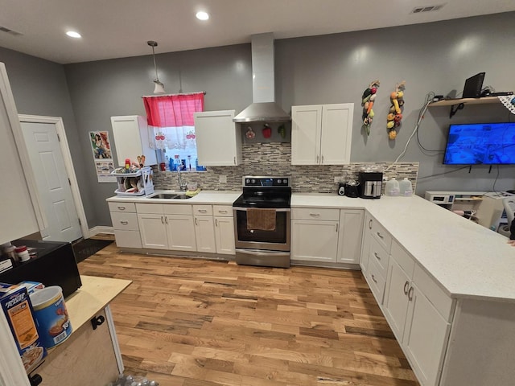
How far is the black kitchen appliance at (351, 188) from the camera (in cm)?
277.9
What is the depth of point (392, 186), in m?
2.752
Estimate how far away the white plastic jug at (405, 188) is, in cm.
274.4
